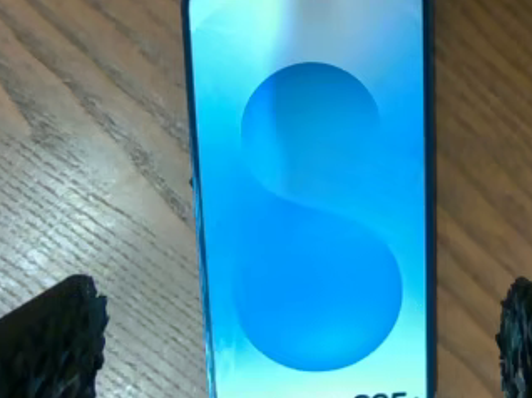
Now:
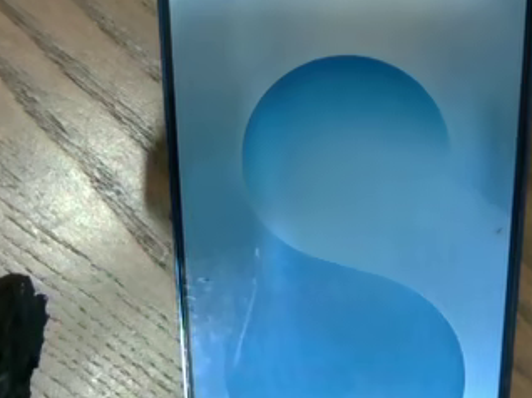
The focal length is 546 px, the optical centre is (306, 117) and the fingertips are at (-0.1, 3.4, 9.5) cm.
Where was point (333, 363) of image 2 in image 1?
[308, 283]
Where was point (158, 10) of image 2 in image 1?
[182, 39]
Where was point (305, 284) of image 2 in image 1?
[288, 223]
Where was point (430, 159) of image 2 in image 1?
[369, 134]
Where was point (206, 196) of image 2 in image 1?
[217, 163]
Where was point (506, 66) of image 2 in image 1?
[414, 68]
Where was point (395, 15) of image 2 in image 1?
[340, 36]
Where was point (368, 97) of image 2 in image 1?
[326, 91]
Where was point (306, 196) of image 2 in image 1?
[287, 160]
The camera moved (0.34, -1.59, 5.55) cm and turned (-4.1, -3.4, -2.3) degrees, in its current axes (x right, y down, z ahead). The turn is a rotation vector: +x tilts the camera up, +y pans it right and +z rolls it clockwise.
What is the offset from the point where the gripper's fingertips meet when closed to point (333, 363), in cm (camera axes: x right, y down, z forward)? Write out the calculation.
Same point in image 1: (308, 283)
Lens distortion: small
With the camera's turn undone = (308, 283) rotated by (4.1, 3.4, 2.3) degrees = (334, 242)
Parallax in y = 242 - 363 = -121 px
Pixels from centre = 242 - 117 = 125 px
Depth = (focal length * move down - pixels from centre * move ahead) / parallax = (546 * (-1.59) - 125 * 5.55) / (-121) = (-868.14 - 693.75) / (-121) = -1561.89 / (-121) = 12.9 cm
Right of the camera = (x - centre x) * depth / focal length = (333 - 306) * 12.9 / 546 = 0.6 cm
Down from the camera = (y - centre y) * depth / focal length = (363 - 117) * 12.9 / 546 = 5.8 cm
Offset = (right, down, depth) - fingertips = (0.6, 5.8, 12.9) - (-0.1, 3.4, 9.5) = (0.7, 2.4, 3.4) cm
Between the fingers? no
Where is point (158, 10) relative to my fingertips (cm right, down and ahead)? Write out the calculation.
Same point in image 1: (182, 39)
Lens distortion: small
With the camera's turn undone = (182, 39) rotated by (4.1, 3.4, 2.3) degrees = (218, -5)
Parallax in x = 218 - 158 = 60 px
Pixels from centre = 218 - 306 = -88 px
Depth = (focal length * move right - pixels from centre * move ahead) / parallax = (546 * 0.34 - (-88) * 5.55) / 60 = (185.64 - (-488.4)) / 60 = 674.04 / 60 = 11.2 cm
Right of the camera = (x - centre x) * depth / focal length = (158 - 306) * 11.2 / 546 = -3.0 cm
Down from the camera = (y - centre y) * depth / focal length = (10 - 117) * 11.2 / 546 = -2.2 cm
Offset = (right, down, depth) - fingertips = (-3.0, -2.2, 11.2) - (-0.1, 3.4, 9.5) = (-2.9, -5.6, 1.7) cm
Between the fingers? no
